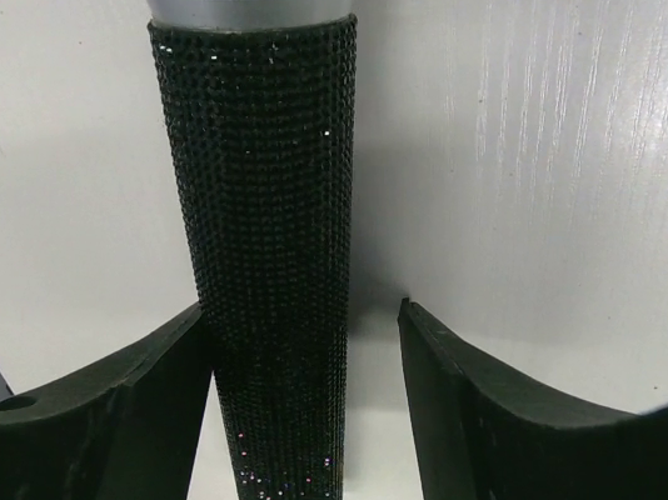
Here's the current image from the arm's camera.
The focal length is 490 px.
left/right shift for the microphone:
left by 0.006 meters
